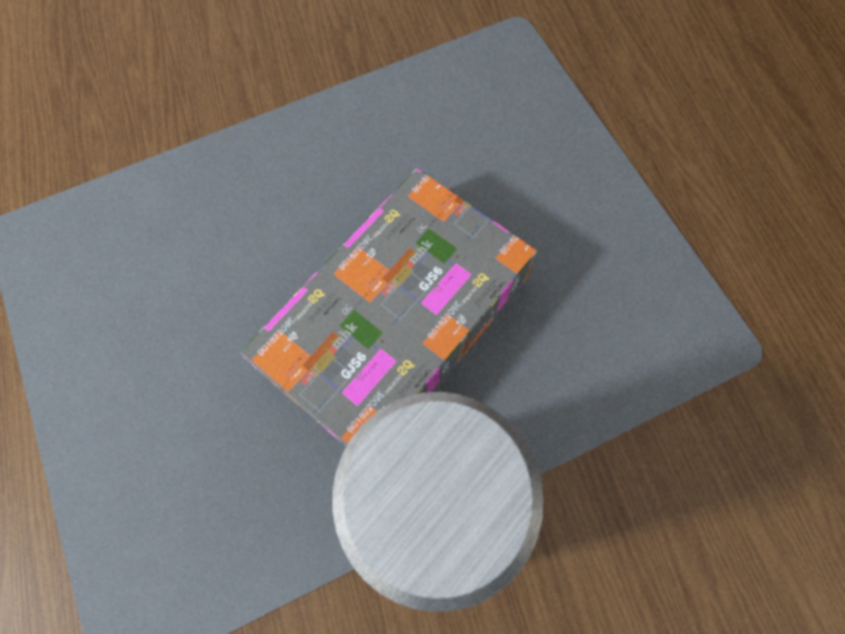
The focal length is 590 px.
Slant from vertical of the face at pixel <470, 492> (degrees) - 90°
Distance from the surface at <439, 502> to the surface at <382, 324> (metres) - 0.128 m
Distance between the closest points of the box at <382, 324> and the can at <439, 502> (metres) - 0.006 m
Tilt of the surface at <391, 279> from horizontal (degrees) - 0°
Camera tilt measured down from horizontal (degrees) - 70°
